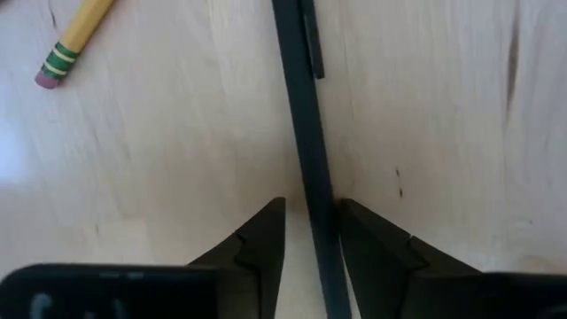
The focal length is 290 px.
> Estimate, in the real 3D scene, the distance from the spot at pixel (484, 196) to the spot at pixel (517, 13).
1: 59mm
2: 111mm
1
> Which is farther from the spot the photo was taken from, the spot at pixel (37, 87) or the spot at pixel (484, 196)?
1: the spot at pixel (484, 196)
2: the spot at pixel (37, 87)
2
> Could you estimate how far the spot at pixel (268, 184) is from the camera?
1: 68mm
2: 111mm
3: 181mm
2
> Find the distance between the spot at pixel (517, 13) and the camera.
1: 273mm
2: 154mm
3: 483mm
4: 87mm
4
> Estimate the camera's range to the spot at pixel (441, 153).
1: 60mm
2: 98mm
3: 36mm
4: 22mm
2
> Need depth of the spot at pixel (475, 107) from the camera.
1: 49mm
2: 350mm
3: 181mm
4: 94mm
4
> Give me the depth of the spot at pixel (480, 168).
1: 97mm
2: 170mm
1
